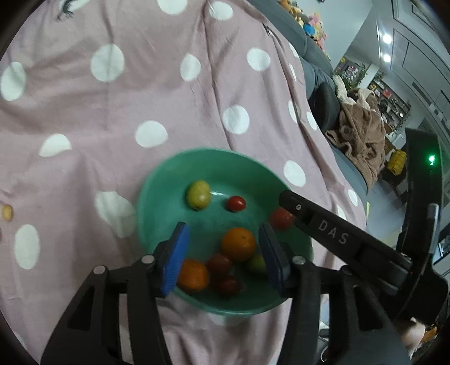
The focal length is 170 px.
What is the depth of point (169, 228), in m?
0.209
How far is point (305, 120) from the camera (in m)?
0.427
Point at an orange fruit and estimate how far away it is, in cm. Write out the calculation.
Pixel: (238, 243)
Endpoints: (229, 258), (249, 230)
Span in the image = √((249 - 229)² + (258 - 230)²) = 34 px
Physical span ≈ 4.3 cm
Distance from the camera = focal length × physical span / span in the image = 170 × 4.3 / 34 = 21.5 cm
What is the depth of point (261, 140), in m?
0.393
